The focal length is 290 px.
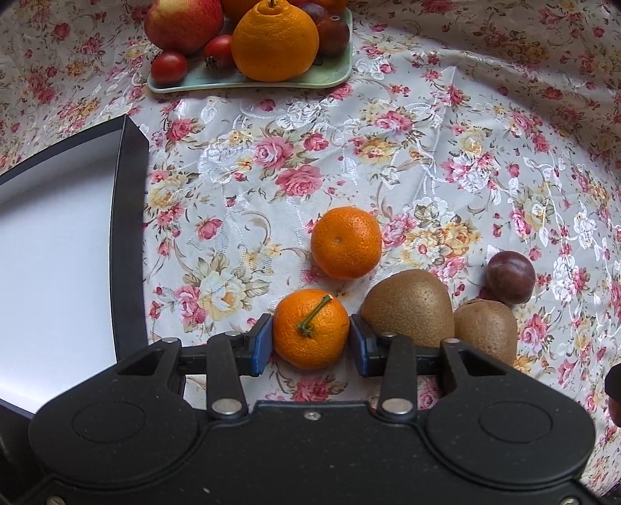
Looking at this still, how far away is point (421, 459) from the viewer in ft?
0.142

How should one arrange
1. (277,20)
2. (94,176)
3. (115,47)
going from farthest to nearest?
(115,47)
(94,176)
(277,20)

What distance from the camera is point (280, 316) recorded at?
0.440 feet

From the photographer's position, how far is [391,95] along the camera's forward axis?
0.208 m

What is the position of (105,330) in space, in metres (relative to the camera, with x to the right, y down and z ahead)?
(-0.145, 0.054, 0.159)

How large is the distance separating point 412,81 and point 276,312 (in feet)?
0.725

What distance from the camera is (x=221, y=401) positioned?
62 millimetres

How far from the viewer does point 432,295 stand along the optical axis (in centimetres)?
13.4

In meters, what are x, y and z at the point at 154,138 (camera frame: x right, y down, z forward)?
(-0.129, -0.093, 0.195)

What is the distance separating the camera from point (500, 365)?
0.070 meters

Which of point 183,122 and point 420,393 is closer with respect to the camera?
point 420,393

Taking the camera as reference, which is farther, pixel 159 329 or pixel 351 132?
pixel 351 132

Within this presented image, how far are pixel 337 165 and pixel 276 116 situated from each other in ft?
0.203

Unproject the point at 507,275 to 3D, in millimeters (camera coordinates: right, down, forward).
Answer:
(122, 14, 153)

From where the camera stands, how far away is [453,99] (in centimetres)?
20.8

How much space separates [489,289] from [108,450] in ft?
0.706

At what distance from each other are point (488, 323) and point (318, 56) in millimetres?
243

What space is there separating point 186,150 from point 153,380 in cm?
17.7

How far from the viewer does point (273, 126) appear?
19.8cm

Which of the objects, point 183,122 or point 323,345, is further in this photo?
point 183,122

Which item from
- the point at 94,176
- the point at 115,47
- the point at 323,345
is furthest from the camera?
the point at 115,47

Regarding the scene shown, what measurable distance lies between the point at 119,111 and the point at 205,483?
0.292m

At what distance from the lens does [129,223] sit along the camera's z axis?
15.6cm
